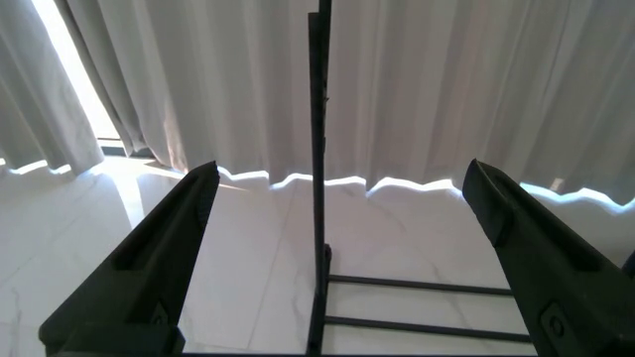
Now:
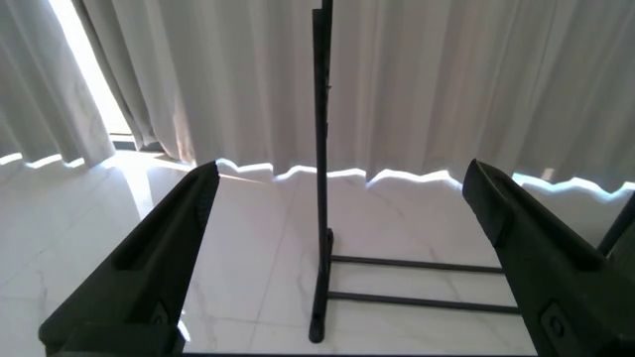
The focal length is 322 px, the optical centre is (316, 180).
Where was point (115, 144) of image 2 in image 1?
[104, 149]
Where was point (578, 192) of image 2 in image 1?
[588, 204]
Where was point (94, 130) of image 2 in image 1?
[82, 135]
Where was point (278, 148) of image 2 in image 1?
[274, 154]
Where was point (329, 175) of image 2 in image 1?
[327, 183]
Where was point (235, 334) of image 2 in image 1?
out of view
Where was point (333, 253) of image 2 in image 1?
[331, 272]
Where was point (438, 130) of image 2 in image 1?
[442, 138]
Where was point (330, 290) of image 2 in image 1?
[328, 314]
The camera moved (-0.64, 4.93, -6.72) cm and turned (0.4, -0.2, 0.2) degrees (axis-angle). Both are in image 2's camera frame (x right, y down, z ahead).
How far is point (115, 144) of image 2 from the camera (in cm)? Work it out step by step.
Match in image 1: (104, 149)
Lens distortion: small
Without the rotation = (104, 149) rotated by (-0.4, 0.2, -0.2) degrees = (106, 152)
Shift in x = 106 - 115 = -9 px, too small to triangulate
Depth ~ 165.2 cm
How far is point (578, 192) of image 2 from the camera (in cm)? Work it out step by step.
Match in image 1: (588, 204)
Lens distortion: small
Without the rotation = (588, 204) rotated by (-0.4, 0.2, -0.2) degrees = (590, 205)
Shift in y = 205 - 192 = 13 px
Pixels from centre = 205 - 180 = 25 px
Depth = (focal length * move down - pixels from centre * move ahead) / shift = (322 * 4.93 - 25 * (-6.72)) / 13 = (1587.46 - (-168)) / 13 = 1755.46 / 13 = 135.0 cm
